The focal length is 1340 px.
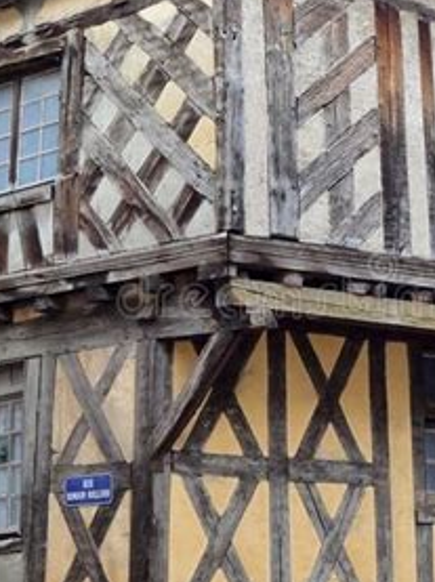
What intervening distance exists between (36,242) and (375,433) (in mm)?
2523

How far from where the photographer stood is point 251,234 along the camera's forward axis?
25.5ft

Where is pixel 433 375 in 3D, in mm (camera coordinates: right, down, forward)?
(1516, 589, 9347)

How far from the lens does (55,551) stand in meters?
8.25

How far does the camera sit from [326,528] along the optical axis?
8.42m

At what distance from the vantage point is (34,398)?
8581mm

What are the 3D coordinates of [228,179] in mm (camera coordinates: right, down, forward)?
(62, -651, 7865)

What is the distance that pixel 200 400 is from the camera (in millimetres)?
7870

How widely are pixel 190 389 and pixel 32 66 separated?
2762 mm

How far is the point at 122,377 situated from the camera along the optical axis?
824 cm

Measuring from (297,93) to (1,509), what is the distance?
128 inches

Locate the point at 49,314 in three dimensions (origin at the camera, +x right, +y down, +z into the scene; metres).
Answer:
(-1.06, 0.15, 8.58)

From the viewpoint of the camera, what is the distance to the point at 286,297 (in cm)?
783

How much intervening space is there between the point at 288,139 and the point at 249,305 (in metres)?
1.17

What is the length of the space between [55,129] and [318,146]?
1836 mm

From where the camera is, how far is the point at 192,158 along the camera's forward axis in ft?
26.6

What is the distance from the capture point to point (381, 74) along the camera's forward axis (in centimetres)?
876

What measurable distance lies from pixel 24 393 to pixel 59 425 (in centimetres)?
38
